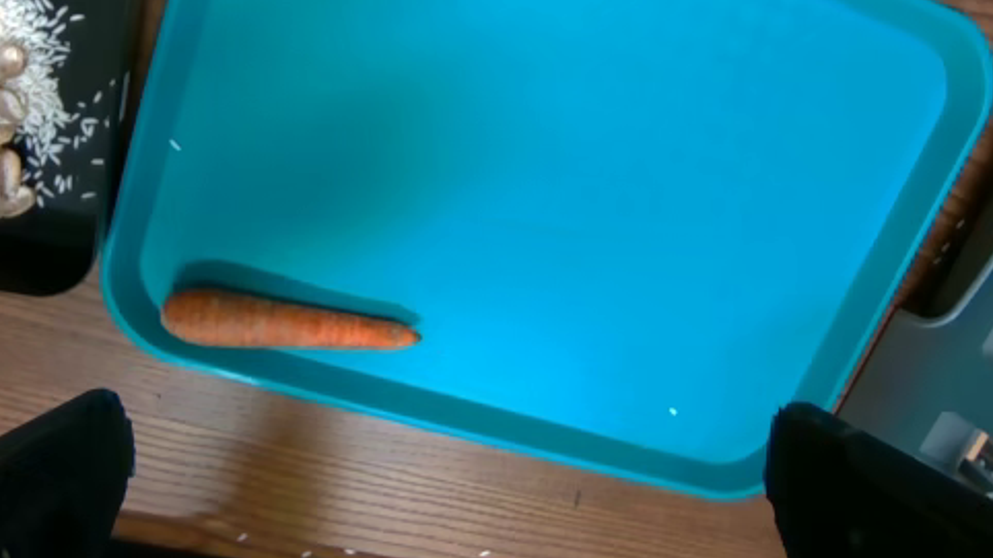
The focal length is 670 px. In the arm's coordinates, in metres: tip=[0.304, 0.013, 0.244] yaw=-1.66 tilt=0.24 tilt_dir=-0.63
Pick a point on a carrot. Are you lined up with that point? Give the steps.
Carrot: at (209, 316)
Spot straight below the gripper: (386, 137)
Gap right in the picture ≈ -0.089 m
Gap up in the picture ≈ -0.085 m
Picture right, in the arm's axes = (cos(yaw), sin(yaw)) = (cos(-1.66), sin(-1.66)) = (-0.089, -0.996)
Picture up, in the arm's axes = (-sin(yaw), cos(yaw)) = (0.996, -0.089)
Move = gap right * picture right + gap up * picture up = -0.089 * (-0.089, -0.996) + (-0.085) * (0.996, -0.089) = (-0.077, 0.096) m
Goal = tip + move = (0.304, 0.013) + (-0.077, 0.096) = (0.227, 0.109) m
Length of the move = sqrt((-0.077)^2 + 0.096^2) = 0.123 m
Lined up (within 0.02 m)? 0.123 >= 0.02, so no
